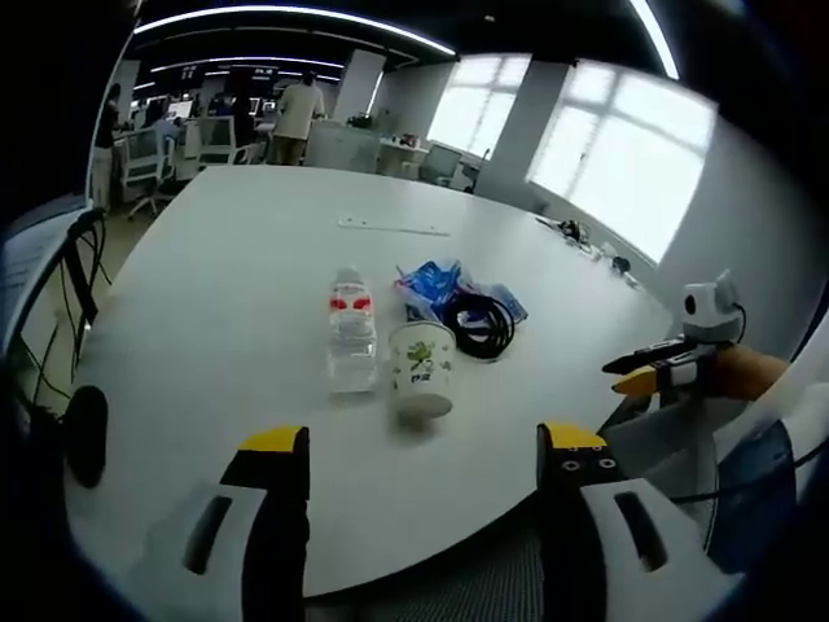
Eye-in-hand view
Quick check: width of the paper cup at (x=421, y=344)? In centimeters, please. approx. 5.5 centimeters
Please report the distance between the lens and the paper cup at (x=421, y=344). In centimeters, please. approx. 26.3 centimeters
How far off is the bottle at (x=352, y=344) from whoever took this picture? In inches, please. approx. 10.1 inches
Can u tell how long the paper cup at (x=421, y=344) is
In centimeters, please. approx. 9.6 centimeters
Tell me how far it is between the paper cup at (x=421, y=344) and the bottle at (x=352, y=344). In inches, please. approx. 2.6 inches
